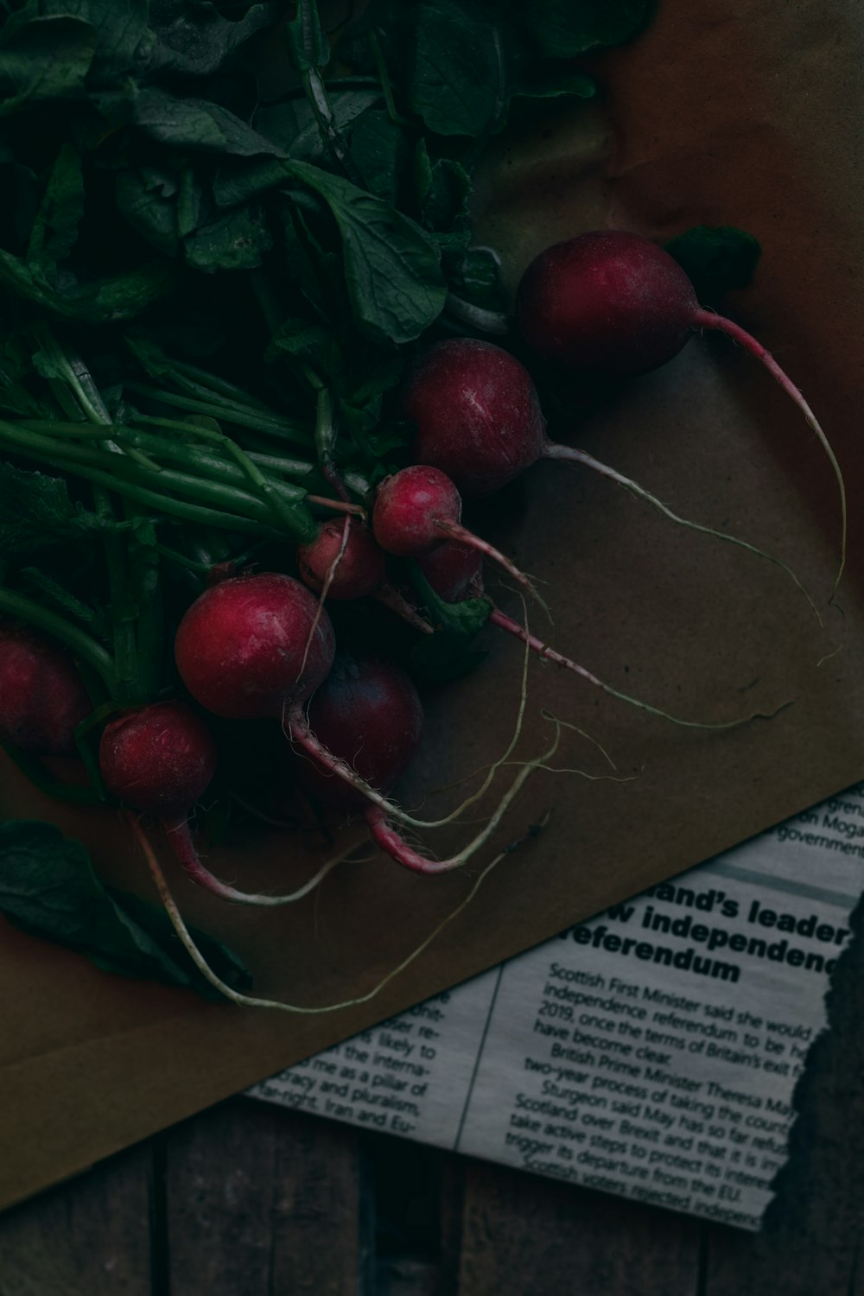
<question>Work out how far the red radish near (x=482, y=450) is from the camera's viewpoint. In inches, please. Digits only.</question>
<answer>12.3</answer>
